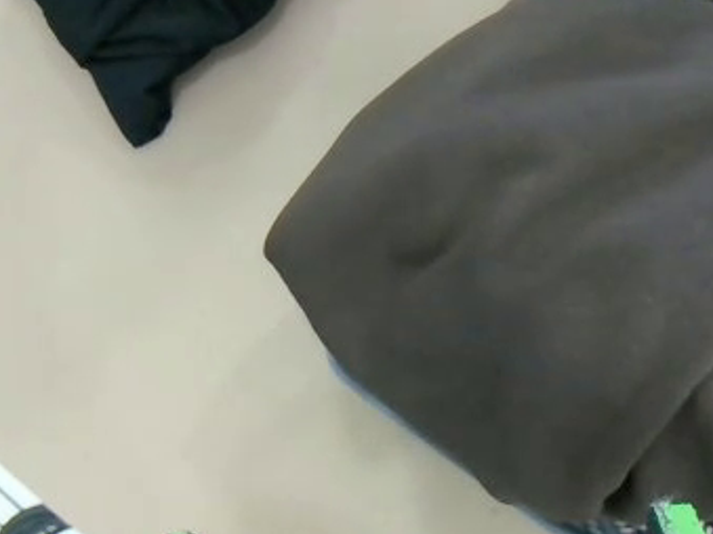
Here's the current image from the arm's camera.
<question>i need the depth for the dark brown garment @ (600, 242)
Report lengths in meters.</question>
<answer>I'd say 0.235 meters.</answer>
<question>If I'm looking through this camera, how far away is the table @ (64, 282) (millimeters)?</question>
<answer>487 millimeters.</answer>
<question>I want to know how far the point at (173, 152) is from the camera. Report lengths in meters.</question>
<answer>It's 0.483 meters away.</answer>
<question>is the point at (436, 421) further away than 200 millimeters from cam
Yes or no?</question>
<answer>Yes</answer>
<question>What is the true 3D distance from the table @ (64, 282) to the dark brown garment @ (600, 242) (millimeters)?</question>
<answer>approx 371 millimeters</answer>
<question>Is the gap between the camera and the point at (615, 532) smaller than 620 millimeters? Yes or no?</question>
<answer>Yes</answer>
